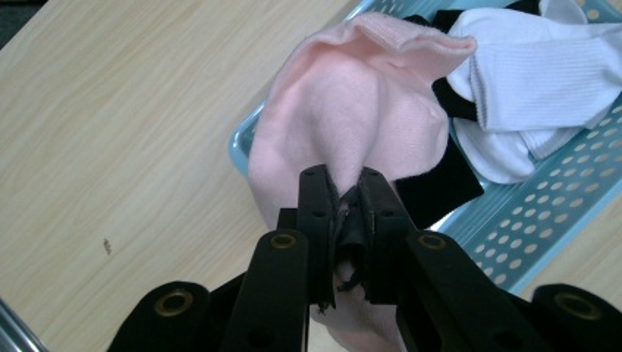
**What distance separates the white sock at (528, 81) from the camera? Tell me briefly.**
The range from the camera to the white sock at (528, 81) is 10.3 inches.

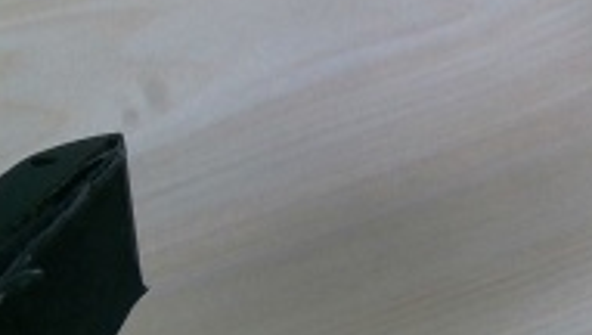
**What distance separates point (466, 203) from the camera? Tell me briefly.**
The range from the camera to point (466, 203) is 6.9 inches.

